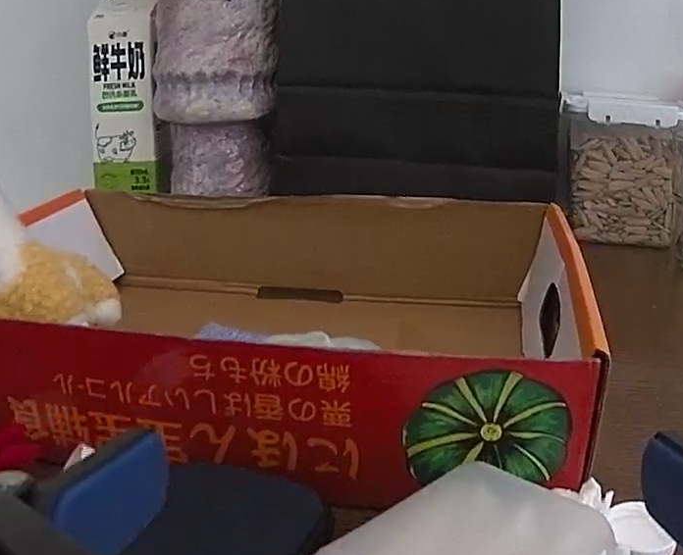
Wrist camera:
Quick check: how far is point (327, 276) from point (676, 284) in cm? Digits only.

26.2

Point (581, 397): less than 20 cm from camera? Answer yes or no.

no

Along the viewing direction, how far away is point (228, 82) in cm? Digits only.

66.5

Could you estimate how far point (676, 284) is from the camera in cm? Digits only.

51.1

